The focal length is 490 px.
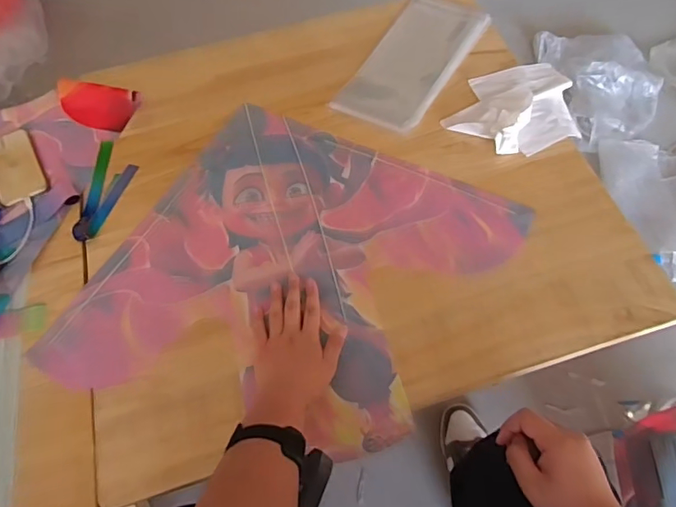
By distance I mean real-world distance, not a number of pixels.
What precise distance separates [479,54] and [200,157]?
52.2 centimetres

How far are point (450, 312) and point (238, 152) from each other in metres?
0.427

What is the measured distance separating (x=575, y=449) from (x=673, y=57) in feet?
4.711

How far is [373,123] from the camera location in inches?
32.39

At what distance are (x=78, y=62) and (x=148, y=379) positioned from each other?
155.2 cm

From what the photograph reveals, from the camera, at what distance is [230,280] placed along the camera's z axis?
0.709m

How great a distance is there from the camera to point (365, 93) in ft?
2.774

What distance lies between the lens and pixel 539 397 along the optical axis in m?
1.075

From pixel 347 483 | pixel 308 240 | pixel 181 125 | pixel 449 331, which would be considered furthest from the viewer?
pixel 347 483

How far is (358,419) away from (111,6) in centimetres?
190.8

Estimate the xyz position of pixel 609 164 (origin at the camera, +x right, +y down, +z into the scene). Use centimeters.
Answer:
(74.5, -24.2, 131.7)

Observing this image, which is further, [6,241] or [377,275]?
[6,241]

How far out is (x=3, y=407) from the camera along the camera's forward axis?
63.7 centimetres

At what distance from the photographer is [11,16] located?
1.665m

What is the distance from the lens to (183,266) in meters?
0.722

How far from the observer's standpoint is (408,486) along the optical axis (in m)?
1.012

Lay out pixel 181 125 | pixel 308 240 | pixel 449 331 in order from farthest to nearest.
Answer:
pixel 181 125 > pixel 308 240 > pixel 449 331

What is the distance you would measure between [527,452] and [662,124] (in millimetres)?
1351

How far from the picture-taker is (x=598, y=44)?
145.7cm

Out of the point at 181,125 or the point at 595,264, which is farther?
the point at 181,125

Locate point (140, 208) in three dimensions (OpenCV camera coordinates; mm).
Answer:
(-306, -70, 779)

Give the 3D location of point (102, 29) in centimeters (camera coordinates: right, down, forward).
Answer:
(-85.4, -81.0, 183.8)

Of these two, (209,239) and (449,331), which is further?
(209,239)
